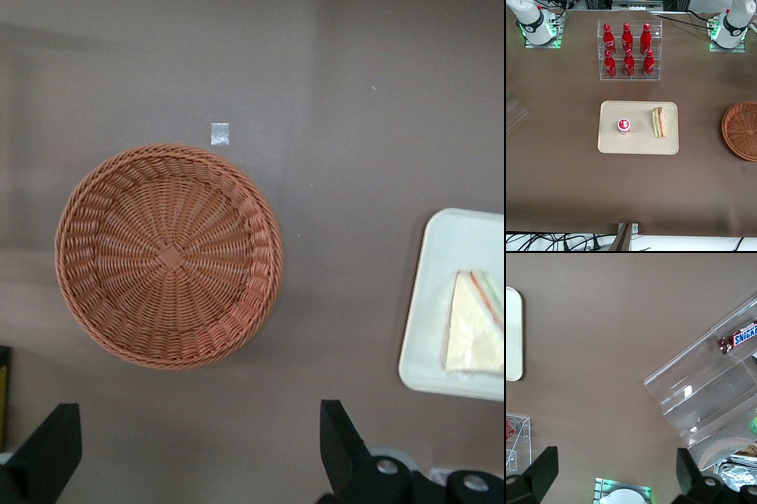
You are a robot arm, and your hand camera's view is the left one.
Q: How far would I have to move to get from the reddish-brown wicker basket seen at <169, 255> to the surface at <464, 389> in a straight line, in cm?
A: They're about 47.3 cm apart.
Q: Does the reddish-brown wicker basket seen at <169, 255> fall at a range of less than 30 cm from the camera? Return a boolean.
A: False
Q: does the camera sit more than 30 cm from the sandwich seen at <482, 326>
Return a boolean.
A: True
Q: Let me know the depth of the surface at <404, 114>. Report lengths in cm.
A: That's 56.8 cm.
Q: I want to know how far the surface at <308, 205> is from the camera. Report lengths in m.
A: About 0.577 m.
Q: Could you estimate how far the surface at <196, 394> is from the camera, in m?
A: Close to 0.602 m.
